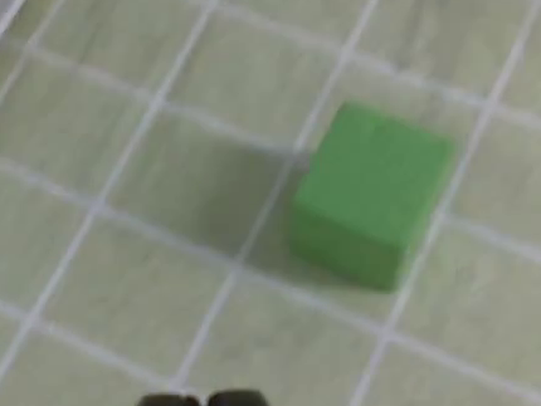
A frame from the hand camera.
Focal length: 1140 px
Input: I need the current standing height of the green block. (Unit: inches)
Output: 1.4
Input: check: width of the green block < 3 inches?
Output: Yes
